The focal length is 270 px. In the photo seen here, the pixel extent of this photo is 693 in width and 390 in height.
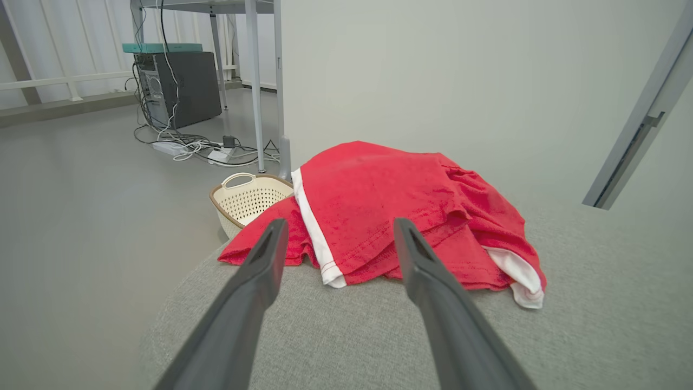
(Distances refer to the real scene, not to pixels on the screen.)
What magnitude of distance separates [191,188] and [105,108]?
1.512 meters

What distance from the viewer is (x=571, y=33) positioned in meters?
0.559

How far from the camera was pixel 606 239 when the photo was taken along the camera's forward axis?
319mm

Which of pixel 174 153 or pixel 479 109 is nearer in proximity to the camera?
pixel 479 109

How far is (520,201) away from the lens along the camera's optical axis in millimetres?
398

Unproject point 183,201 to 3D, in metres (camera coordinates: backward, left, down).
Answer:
(-0.997, 0.615, -0.022)

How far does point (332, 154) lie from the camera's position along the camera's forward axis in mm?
390

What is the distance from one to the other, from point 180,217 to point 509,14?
1118 millimetres

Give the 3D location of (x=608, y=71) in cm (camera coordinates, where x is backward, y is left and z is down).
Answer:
(-55.9, -58.8, -30.6)

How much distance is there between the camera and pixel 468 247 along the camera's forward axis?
23.6 centimetres

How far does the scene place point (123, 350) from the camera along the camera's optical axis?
521 mm

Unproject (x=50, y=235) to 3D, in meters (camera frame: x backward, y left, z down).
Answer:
(-0.771, 0.910, 0.085)

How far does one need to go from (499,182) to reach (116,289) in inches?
41.90

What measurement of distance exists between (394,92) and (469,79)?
0.659 feet

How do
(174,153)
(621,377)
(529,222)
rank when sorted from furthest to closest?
(174,153)
(529,222)
(621,377)

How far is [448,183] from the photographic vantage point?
24.9 cm

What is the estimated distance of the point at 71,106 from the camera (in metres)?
1.692

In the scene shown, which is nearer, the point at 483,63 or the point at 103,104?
the point at 483,63

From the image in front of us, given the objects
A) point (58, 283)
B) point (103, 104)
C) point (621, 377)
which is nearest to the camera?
point (621, 377)

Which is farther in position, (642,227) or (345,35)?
(345,35)

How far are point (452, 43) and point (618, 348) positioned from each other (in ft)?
2.321

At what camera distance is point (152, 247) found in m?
0.779

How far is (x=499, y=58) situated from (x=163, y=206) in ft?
3.766
